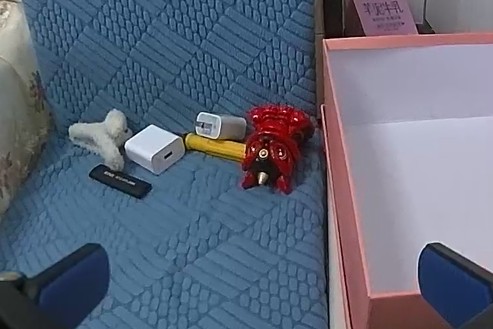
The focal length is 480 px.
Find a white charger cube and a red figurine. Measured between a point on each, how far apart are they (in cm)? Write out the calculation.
White charger cube: at (152, 147), depth ≈ 52.8 cm
Red figurine: at (273, 147), depth ≈ 47.6 cm
Offset in the image plane ≈ 13.4 cm
Depth offset = 52.8 − 47.6 = 5.2 cm
Total distance = √(offset in the image plane² + depth offset²) = √(13.4² + 5.2²) = 14.4 cm
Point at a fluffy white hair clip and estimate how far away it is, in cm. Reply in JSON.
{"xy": [100, 135], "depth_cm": 55.1}
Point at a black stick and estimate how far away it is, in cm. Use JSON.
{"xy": [120, 181], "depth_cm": 50.9}
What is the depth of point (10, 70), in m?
0.55
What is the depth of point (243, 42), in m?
0.52
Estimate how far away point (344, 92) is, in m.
0.50
